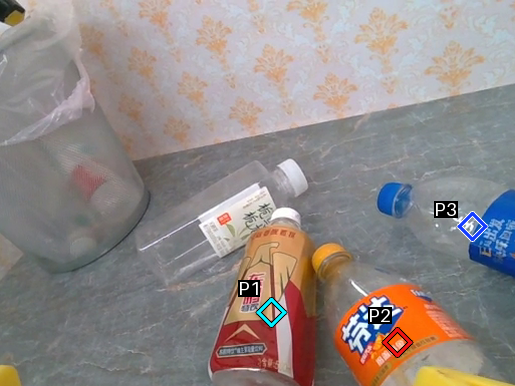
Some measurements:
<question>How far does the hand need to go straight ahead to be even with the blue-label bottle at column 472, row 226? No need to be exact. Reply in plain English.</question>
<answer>About 185 mm, forward only.</answer>
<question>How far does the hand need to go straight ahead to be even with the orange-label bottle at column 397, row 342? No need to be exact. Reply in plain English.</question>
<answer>Approximately 102 mm.</answer>
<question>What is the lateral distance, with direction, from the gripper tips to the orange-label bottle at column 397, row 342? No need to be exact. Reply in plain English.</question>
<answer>Looks like 102 mm right.</answer>
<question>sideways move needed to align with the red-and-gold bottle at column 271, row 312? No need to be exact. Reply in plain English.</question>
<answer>40 mm right, approximately.</answer>
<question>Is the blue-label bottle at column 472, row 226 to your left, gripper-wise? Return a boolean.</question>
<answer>False</answer>
